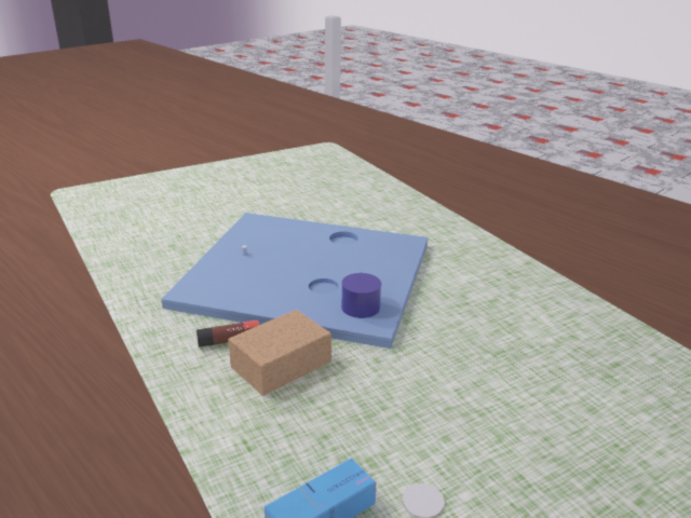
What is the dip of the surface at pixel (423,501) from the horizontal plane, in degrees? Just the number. 0
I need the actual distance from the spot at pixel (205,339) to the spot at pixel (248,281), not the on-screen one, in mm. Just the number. 92
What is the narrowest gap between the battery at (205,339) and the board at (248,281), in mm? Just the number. 8
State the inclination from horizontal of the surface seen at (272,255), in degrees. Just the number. 0
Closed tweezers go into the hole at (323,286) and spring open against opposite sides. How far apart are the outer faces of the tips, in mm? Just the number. 27
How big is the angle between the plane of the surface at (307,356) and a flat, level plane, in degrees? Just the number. 90
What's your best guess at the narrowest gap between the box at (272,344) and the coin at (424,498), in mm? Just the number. 126
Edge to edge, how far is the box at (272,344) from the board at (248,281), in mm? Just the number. 6
